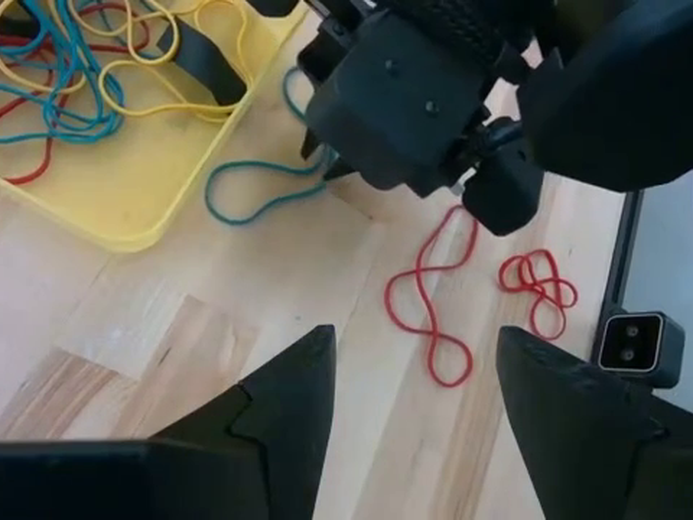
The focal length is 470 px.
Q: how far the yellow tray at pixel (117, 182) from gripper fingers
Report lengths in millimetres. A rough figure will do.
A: 200 mm
